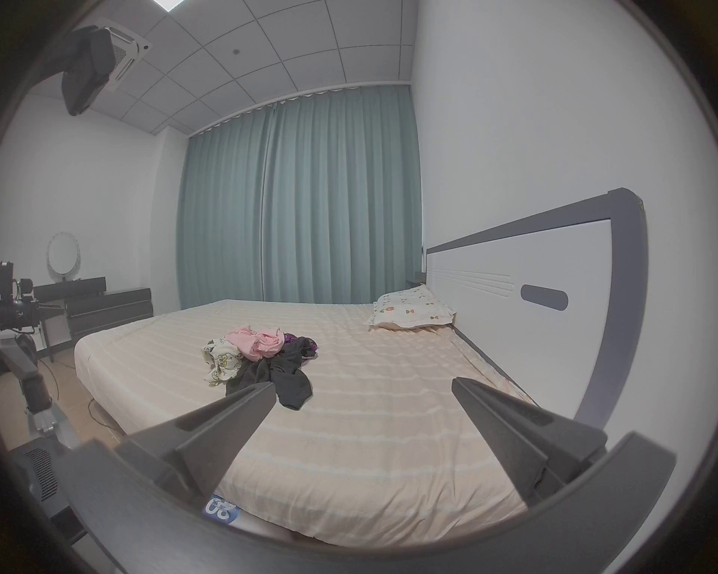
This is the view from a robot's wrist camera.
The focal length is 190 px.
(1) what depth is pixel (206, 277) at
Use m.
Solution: 2.17
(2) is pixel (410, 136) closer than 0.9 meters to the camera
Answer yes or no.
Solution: no
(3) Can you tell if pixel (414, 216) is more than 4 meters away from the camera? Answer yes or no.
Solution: no
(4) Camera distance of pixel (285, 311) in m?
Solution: 1.39
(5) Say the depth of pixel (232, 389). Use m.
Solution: 0.43
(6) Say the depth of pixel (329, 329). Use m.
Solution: 0.98
